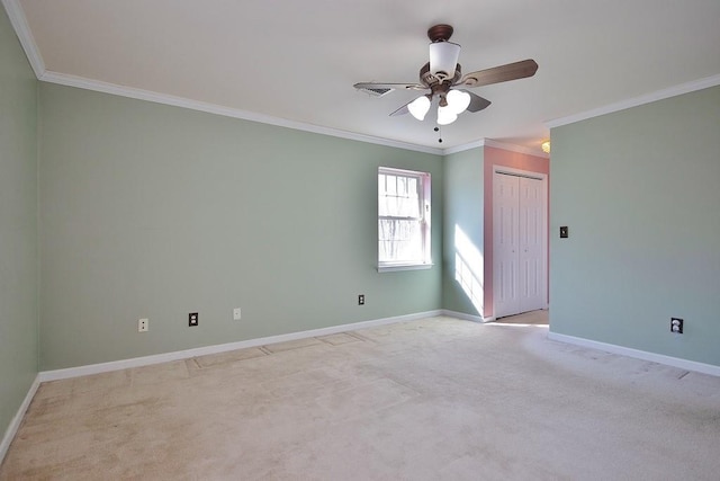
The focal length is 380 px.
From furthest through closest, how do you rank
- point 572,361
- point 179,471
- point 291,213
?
point 291,213
point 572,361
point 179,471

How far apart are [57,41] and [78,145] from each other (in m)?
0.83

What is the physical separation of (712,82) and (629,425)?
9.05 feet

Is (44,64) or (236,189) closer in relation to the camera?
(44,64)

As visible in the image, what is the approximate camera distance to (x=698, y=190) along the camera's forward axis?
3.12 m

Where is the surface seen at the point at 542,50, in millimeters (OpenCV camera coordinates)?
(1228, -1278, 2531)

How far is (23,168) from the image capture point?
243cm

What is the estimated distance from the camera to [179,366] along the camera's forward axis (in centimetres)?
321

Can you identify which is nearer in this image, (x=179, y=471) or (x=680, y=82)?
(x=179, y=471)

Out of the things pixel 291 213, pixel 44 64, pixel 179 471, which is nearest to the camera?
pixel 179 471

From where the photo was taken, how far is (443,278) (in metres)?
5.42

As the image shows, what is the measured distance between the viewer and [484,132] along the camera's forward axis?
4.50m

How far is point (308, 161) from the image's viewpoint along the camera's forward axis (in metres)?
4.20

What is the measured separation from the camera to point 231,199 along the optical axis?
370 cm

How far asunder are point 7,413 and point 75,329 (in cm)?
107

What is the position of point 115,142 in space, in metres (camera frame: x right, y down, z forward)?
(-2.05, -0.82, 3.15)

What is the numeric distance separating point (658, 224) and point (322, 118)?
331 cm

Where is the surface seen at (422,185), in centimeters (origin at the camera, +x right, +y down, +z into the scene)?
(88, -78, 533)

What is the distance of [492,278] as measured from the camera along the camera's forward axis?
5000 millimetres

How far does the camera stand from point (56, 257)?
9.58 ft

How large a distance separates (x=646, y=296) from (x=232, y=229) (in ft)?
12.8

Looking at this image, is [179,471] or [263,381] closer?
[179,471]

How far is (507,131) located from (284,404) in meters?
3.81
